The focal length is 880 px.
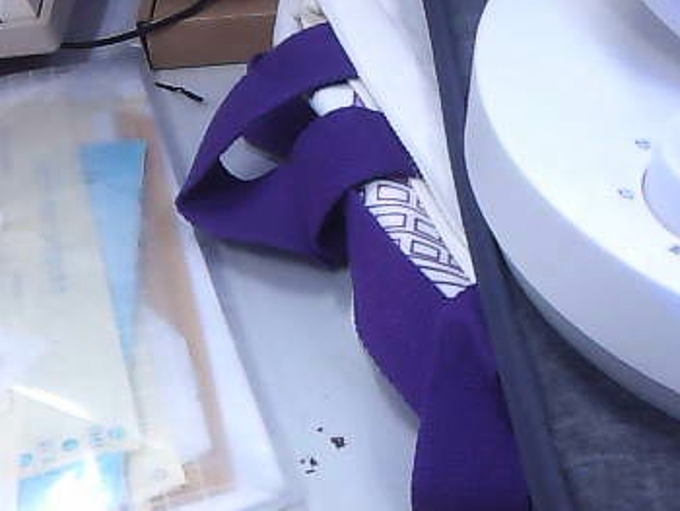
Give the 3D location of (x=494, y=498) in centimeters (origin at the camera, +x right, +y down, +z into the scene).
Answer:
(4.1, 6.5, 23.3)

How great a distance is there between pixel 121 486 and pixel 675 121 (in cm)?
17.7

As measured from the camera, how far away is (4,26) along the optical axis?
456 millimetres

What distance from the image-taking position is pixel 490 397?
0.241 metres

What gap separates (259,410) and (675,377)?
0.135 metres

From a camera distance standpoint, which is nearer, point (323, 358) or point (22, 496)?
point (22, 496)

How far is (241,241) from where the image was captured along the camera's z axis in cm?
35.0

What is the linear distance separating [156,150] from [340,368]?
0.160m

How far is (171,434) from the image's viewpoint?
0.267 m

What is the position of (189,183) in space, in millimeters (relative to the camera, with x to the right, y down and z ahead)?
(-57, -27, 343)

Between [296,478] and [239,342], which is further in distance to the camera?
[239,342]

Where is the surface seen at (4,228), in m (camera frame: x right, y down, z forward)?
(-0.128, -0.010, 0.353)

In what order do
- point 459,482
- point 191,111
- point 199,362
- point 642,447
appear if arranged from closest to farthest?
point 642,447 → point 459,482 → point 199,362 → point 191,111

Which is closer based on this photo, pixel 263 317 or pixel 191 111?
pixel 263 317

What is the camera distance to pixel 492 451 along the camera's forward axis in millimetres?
235

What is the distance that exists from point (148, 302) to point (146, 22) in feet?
0.713

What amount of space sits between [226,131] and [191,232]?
4.4 cm

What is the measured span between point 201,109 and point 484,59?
0.778 ft

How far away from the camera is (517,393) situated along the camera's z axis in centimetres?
21.9

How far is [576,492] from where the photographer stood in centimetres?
19.4

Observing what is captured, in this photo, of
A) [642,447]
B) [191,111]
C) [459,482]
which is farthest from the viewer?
[191,111]

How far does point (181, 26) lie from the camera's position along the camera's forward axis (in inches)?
18.56

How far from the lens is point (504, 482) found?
0.759 feet
